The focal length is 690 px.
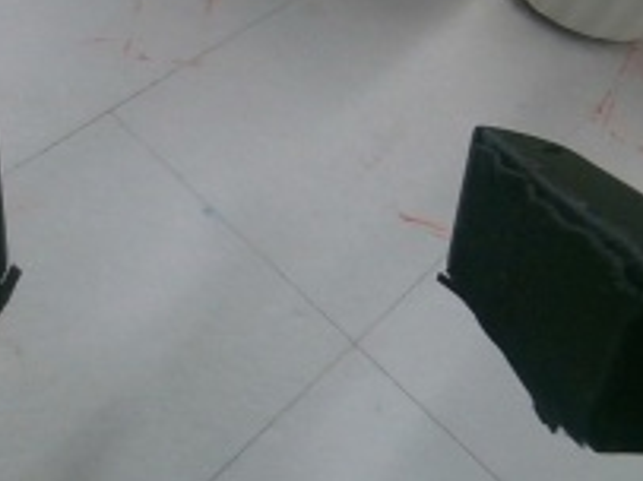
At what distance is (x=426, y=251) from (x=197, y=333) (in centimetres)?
6.5

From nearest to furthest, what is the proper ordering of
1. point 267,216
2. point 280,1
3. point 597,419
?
point 597,419
point 267,216
point 280,1

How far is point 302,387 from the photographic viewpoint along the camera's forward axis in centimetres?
16.0

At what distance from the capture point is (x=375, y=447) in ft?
0.515

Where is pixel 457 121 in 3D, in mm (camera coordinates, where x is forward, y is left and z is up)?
(216, -39, 35)

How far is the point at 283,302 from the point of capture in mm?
170

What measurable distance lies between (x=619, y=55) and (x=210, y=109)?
139mm

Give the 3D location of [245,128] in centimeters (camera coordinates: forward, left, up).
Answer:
(19.6, 2.2, 3.2)

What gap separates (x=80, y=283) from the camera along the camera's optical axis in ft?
0.520

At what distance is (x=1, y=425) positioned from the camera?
137mm

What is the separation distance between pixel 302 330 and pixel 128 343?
4.2cm

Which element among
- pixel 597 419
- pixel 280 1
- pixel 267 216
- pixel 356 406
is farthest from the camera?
pixel 280 1

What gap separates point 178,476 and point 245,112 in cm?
10.4

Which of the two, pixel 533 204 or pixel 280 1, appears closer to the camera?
pixel 533 204

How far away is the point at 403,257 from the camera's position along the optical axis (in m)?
0.185

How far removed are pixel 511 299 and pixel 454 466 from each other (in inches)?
2.74

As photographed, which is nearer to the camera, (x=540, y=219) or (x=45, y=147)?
(x=540, y=219)

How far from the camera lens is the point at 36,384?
0.471 ft

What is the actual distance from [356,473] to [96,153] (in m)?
0.104

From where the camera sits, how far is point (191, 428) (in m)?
0.148

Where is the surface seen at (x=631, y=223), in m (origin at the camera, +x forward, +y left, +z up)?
(0.089, -0.035, 0.002)

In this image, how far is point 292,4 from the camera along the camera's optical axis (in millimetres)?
227

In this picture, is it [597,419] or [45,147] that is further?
[45,147]
